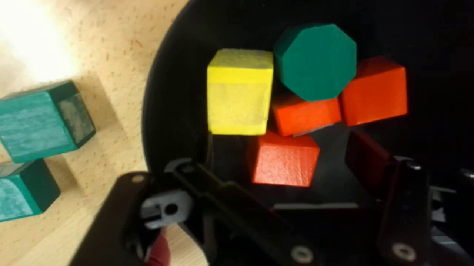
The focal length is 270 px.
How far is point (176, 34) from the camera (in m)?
0.125
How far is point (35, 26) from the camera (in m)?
0.159
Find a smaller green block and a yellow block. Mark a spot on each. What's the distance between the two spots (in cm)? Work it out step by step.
Smaller green block: at (30, 191), depth ≈ 17.5 cm
Yellow block: at (241, 67), depth ≈ 13.5 cm
Offset in the image plane ≈ 15.2 cm
Depth offset = 17.5 − 13.5 = 4.0 cm
Total distance = √(offset in the image plane² + depth offset²) = √(15.2² + 4.0²) = 15.7 cm
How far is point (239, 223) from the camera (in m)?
0.078
